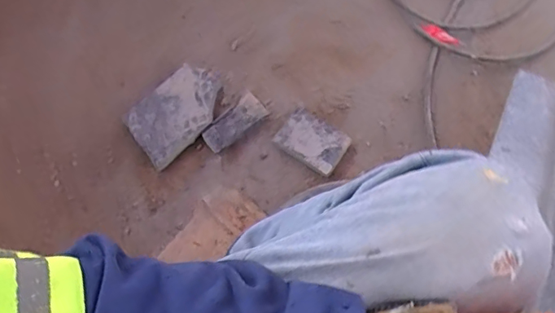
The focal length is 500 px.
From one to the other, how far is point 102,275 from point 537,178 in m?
0.54

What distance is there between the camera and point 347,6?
919 mm

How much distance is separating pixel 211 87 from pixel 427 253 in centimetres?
62.6

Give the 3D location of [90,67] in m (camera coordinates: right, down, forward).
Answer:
(-0.341, -0.163, 0.907)

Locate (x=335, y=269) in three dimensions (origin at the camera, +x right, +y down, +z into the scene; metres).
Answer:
(0.037, 0.071, 0.314)

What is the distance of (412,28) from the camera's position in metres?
0.90

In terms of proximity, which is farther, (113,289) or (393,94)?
(393,94)

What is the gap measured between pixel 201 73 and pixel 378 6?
35.0cm

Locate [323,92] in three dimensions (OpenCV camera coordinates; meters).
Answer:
(0.081, -0.113, 0.880)

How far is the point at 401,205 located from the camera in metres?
0.33

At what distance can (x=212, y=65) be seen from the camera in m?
0.88

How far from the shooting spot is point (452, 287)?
0.30 metres

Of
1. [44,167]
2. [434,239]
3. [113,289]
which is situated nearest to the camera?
[113,289]

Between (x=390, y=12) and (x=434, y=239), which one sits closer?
(x=434, y=239)

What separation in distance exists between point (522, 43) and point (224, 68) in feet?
1.76

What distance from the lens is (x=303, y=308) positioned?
0.27 m

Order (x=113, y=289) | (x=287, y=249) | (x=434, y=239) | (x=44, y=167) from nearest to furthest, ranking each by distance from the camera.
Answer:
(x=113, y=289), (x=434, y=239), (x=287, y=249), (x=44, y=167)

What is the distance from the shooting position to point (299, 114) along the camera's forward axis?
2.820 ft

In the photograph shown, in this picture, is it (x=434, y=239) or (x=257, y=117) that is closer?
(x=434, y=239)

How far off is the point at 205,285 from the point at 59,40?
90.8 cm

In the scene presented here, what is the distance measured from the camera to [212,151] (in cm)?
84.8

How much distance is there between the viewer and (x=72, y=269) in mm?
248
